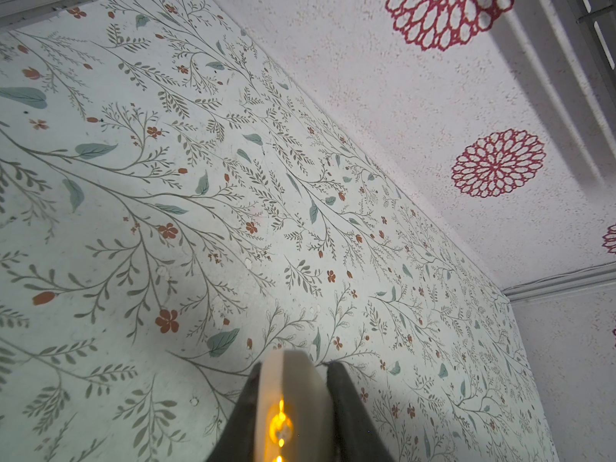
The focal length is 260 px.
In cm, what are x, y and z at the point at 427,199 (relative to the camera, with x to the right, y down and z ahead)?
(31.5, -7.9, 69.7)

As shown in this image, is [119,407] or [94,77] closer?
[119,407]

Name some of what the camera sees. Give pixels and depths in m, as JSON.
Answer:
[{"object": "remote control", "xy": [294, 394], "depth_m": 0.068}]

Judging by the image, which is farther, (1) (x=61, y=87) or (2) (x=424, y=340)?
(2) (x=424, y=340)

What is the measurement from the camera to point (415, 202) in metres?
0.659

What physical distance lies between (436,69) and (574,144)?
32.0 cm

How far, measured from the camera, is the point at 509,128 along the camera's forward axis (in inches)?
21.30

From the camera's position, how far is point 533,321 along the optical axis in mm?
798

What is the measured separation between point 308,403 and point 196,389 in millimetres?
179

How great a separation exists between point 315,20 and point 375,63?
0.432ft

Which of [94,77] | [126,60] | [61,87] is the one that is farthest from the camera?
[126,60]

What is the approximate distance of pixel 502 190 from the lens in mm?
642

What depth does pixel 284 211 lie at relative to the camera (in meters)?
0.346

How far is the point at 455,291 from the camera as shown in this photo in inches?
23.63

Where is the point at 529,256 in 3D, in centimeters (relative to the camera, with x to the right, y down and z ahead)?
(63.3, 6.9, 76.9)

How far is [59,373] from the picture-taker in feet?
0.523

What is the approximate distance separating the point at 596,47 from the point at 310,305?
0.570 metres

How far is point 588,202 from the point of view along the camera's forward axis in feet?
2.031
